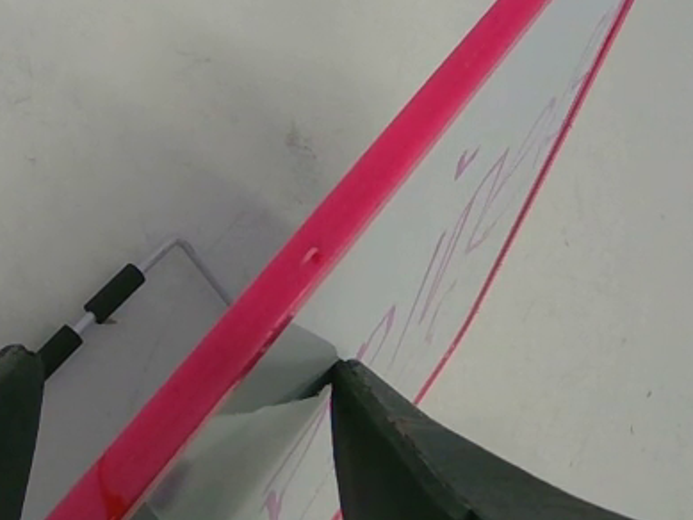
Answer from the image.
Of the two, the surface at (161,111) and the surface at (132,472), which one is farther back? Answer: surface at (161,111)
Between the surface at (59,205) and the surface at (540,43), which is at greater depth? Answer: surface at (59,205)
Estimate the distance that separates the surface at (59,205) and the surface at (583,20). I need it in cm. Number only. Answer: 20.4
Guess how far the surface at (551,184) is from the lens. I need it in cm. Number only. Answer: 49.7
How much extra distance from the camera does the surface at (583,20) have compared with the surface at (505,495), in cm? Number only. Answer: 9.4
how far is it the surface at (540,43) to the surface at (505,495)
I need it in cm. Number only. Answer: 9.7
